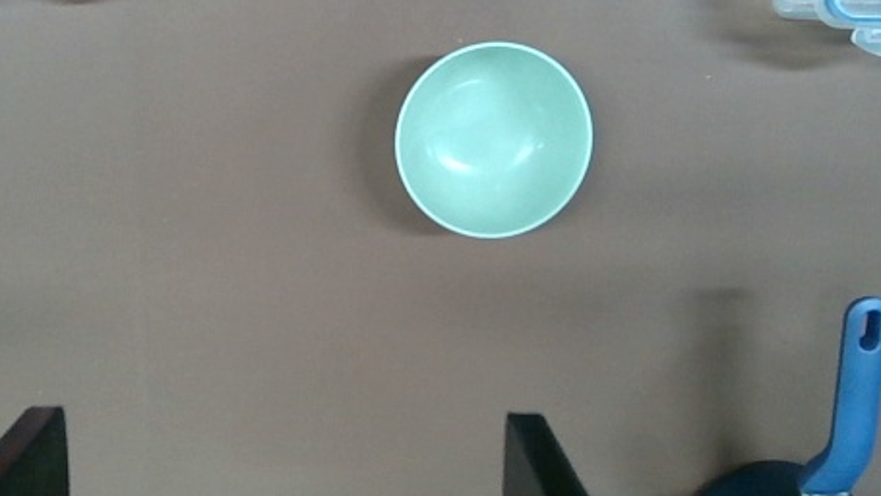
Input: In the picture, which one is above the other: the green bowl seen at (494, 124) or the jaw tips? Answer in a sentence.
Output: In the picture, the green bowl seen at (494, 124) is above the jaw tips.
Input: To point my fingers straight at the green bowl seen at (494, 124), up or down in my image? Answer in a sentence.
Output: In this camera frame, the fingers aim at the green bowl once they move up.
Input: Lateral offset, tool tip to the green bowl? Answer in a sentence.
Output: The arm's lateral step to align the jaws with the green bowl is 12.9 cm right.
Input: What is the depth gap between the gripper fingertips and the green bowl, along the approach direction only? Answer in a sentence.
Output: Ignoring sideways offset, the green bowl is ahead of the fingertips along the tool axis by 40.2 cm.
